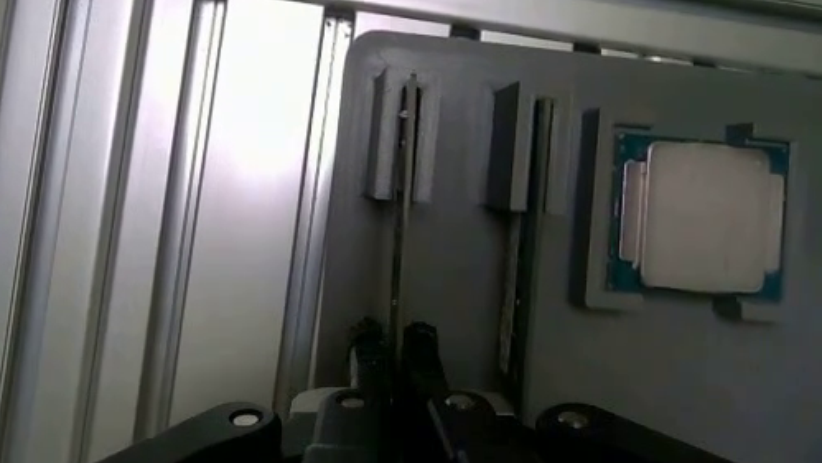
Operator: How far away from the viewer does the square processor chip sit? Answer in inches. Round it. Just the number.
Robot: 7
Operator: For my lab report, what is the width of the square processor chip? Answer in inches. Round it. Just the number.
Robot: 2
